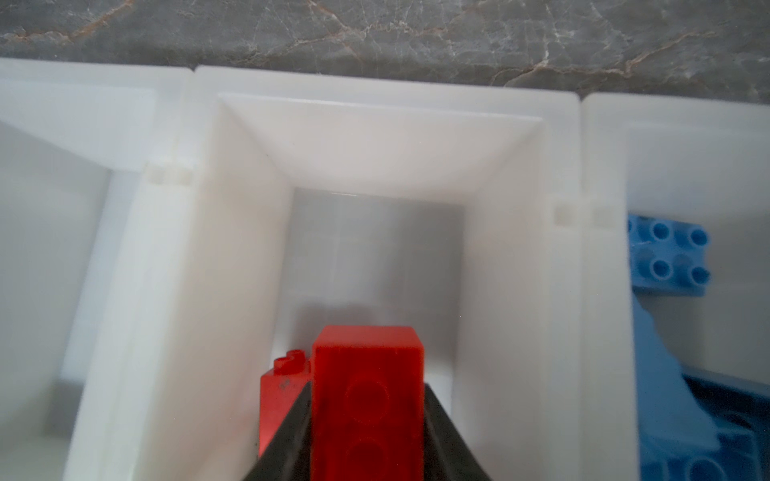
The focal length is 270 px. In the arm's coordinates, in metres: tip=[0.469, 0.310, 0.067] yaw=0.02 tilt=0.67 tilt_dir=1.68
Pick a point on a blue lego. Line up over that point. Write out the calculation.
Blue lego: at (667, 244)
Where the gripper would land: (366, 394)
Offset right in the image ≈ 0.134 m
Offset up in the image ≈ 0.053 m
Image right, in the arm's axes = (cos(yaw), sin(yaw)) = (cos(0.02), sin(0.02)) = (1.000, 0.020)
Image up, in the arm's axes = (-sin(yaw), cos(yaw)) = (-0.020, 1.000)
Move = offset right × image right + offset up × image up = 0.134 × (1.000, 0.020) + 0.053 × (-0.020, 1.000) = (0.133, 0.056) m
Goal = tip + move = (0.469, 0.310) + (0.133, 0.056) = (0.602, 0.366) m
Distance to move = √(0.133² + 0.056²) = 0.144 m
Already lined up (within 0.02 m)? 0.144 ≥ 0.02, so no
